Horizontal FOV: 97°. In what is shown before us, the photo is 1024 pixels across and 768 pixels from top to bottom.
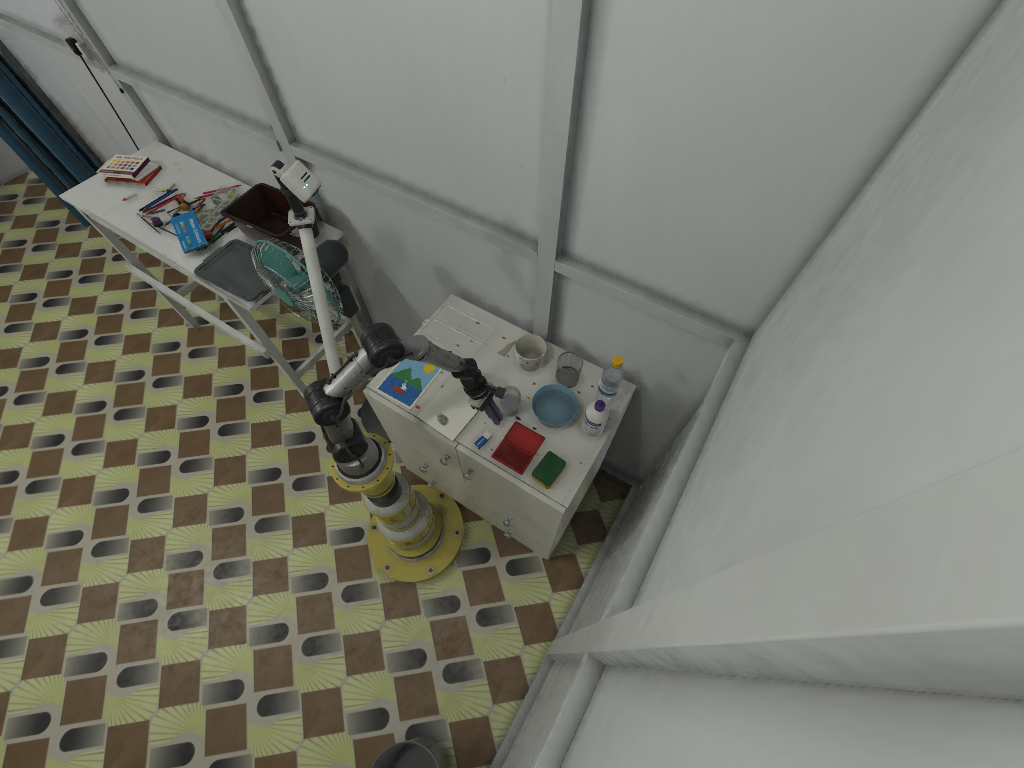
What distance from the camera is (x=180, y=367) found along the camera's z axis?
2.501m

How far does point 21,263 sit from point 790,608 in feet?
14.264

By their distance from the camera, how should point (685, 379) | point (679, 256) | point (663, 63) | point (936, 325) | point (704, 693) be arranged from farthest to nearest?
point (685, 379), point (679, 256), point (663, 63), point (704, 693), point (936, 325)

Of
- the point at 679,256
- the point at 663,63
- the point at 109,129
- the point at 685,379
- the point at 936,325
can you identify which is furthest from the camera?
the point at 109,129

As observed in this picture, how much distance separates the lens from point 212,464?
2.209 metres

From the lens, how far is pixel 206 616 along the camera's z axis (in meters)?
1.867

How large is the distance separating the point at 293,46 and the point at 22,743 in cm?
257.4

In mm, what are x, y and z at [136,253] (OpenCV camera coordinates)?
(-2454, -853, 2962)

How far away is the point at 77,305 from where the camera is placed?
2.734 metres

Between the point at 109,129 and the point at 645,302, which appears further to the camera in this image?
the point at 109,129

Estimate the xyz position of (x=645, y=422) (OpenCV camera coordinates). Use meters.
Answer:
(0.505, 0.146, 1.714)

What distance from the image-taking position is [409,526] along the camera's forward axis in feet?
5.509

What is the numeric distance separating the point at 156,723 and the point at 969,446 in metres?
2.458

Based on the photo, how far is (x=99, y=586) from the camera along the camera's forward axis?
192.7cm

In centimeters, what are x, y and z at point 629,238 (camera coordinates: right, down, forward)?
(29.3, -36.2, 112.8)

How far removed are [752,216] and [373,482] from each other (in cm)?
111.6

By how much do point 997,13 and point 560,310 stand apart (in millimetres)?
1055

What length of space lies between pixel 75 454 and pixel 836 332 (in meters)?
3.082

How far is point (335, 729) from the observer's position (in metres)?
1.674

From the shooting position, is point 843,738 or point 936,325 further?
point 936,325

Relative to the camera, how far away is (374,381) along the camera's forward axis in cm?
151.3

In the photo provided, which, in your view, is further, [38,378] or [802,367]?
[38,378]

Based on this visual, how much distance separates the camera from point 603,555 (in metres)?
1.952
